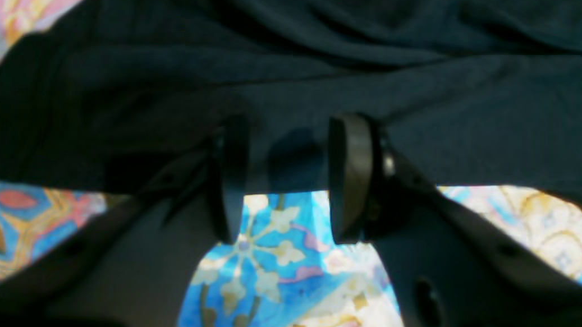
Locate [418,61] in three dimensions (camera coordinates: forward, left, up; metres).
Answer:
(0.160, -0.069, 0.055)

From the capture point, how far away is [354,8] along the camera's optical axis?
0.157 meters

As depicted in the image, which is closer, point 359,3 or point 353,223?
point 353,223

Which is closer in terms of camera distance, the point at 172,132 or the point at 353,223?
the point at 353,223

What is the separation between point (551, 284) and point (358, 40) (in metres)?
0.137

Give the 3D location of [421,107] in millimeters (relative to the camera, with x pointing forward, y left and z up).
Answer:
(159, -70, 30)

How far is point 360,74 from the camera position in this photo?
15.7 centimetres

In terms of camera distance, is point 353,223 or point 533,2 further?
point 533,2

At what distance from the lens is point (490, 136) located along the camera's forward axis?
16.6 centimetres

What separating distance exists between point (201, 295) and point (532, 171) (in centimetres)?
19.0

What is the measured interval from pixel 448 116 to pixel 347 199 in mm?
104

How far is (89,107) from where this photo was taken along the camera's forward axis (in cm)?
14.2

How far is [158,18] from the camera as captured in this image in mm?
148

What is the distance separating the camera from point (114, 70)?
142mm

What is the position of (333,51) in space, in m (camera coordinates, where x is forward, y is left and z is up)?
(0.154, -0.022, 0.058)

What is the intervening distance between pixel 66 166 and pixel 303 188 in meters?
0.111

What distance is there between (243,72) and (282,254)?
9.4cm

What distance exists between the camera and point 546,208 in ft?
0.559

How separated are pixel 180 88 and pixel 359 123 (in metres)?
0.097

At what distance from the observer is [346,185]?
9.0cm

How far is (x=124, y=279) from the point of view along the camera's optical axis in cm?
6.2
